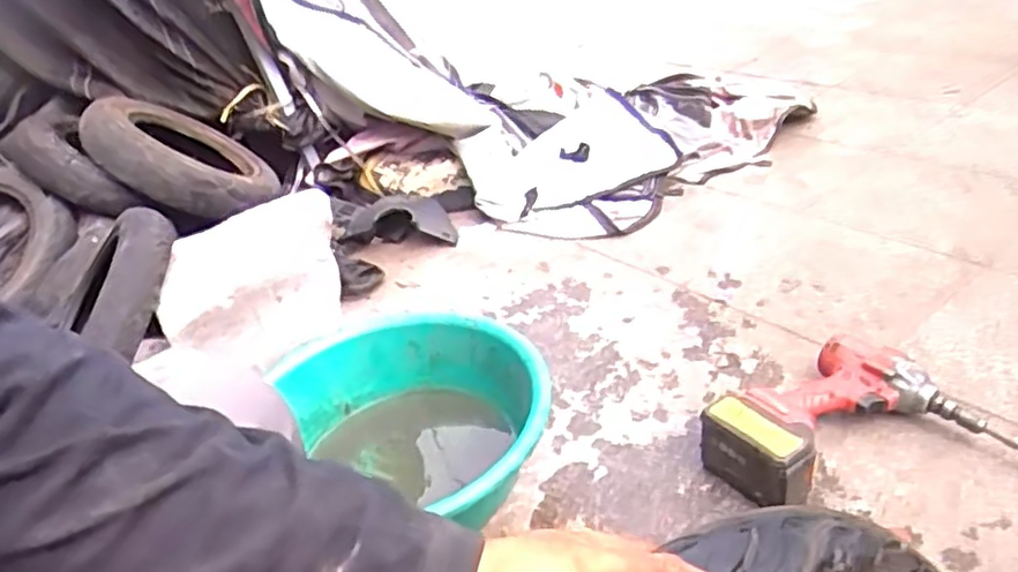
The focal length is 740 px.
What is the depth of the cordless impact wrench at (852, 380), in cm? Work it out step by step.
Opposite edges: (700, 415), (1000, 437)
Real size parallel to the image plane ≈ 32.3 cm
Size in the image = sqrt((1000 - 700)^2 + (437 - 415)^2) = 301 px
Distance from the camera = focal length * real size / size in the image = 740 * 32.3 / 301 = 79.4 cm
